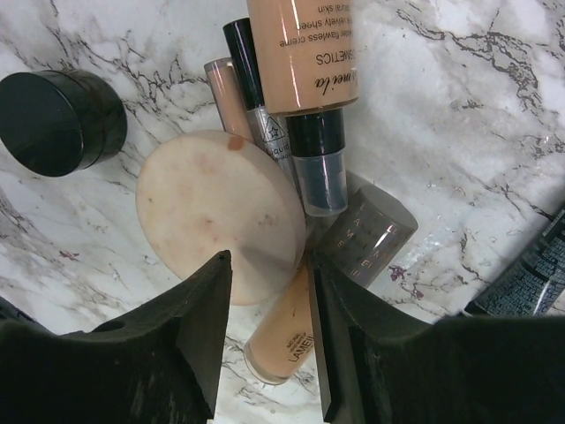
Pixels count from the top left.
> State how much farther from the camera the surface at (250,131) is than the surface at (182,359). Answer in inches. Just the number.
3.1
> Could you work out the distance between the surface at (356,226) and the surface at (444,154), in inches? Just the number.
2.0
> Could you estimate how far the surface at (391,79) is from the camera, in inches? Just the number.
5.7
> Estimate the distance between the camera and the surface at (356,226). Answer in inches. Just the number.
5.7
> Give me the range from the camera to the surface at (444,154). Answer in inches. Just the number.
6.0
> Along the viewing direction, how far away is the surface at (37,103), in inches? Just the number.
5.7
> Distance, the surface at (391,79) to the surface at (37,103), in inches? Just the number.
5.9
